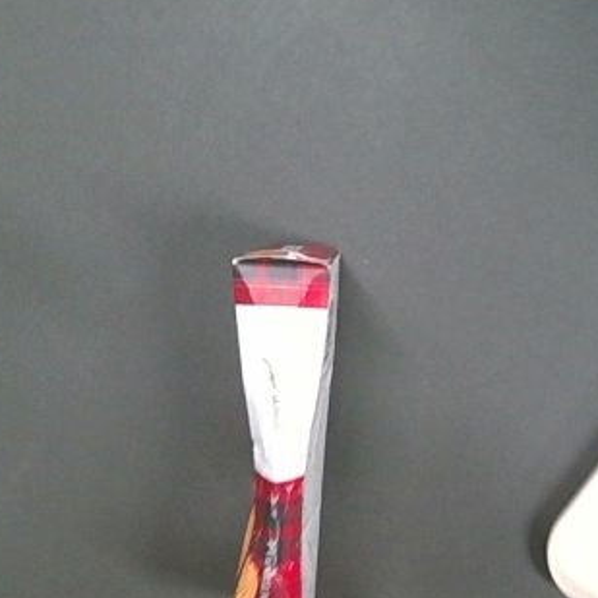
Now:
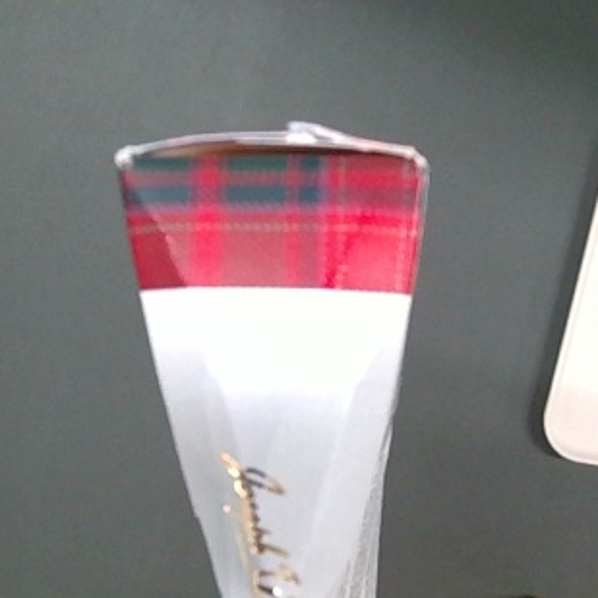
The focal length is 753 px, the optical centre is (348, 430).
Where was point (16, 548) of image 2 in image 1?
out of view
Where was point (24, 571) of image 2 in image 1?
out of view
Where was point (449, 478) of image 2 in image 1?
[405, 552]
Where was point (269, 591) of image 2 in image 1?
moved
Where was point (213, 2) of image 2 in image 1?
out of view
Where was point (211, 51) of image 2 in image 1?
out of view
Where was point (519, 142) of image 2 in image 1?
out of view
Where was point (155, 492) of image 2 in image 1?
[35, 420]
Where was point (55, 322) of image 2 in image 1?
out of view
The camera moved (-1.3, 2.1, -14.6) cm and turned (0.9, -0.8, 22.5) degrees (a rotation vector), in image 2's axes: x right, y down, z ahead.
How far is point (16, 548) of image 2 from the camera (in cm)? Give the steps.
Match in image 1: out of view, so can't triangulate
Depth by eye ≈ 58.6 cm
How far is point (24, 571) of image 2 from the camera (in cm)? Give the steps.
Match in image 1: out of view, so can't triangulate
Depth by eye ≈ 59.1 cm
